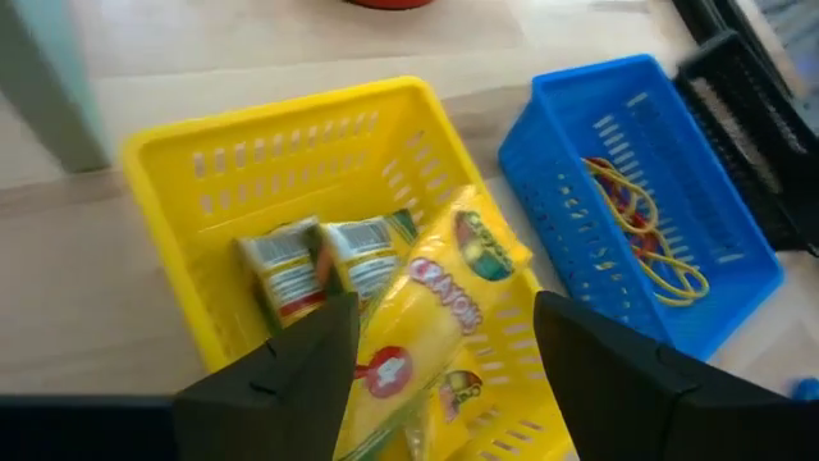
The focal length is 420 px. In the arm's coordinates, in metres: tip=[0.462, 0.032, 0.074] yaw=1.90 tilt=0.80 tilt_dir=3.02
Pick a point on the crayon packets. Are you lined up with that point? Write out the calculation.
Crayon packets: at (435, 301)
Spot straight below the gripper: (427, 315)
Gap right in the image ≈ 0.002 m
Gap up in the image ≈ 0.003 m
Image right, in the arm's axes = (cos(yaw), sin(yaw)) = (cos(1.90), sin(1.90)) = (-0.323, 0.946)
Image up, in the arm's axes = (-sin(yaw), cos(yaw)) = (-0.946, -0.323)
Move = gap right · image right + gap up · image up = 0.002 · (-0.323, 0.946) + 0.003 · (-0.946, -0.323) = (-0.003, 0.001) m
New position = tip + move = (0.462, 0.032) + (-0.003, 0.001) = (0.459, 0.033) m
Length of the move = √((-0.003)² + 0.001²) = 0.003 m
Lined up (within 0.02 m)? 0.003 < 0.02, so yes
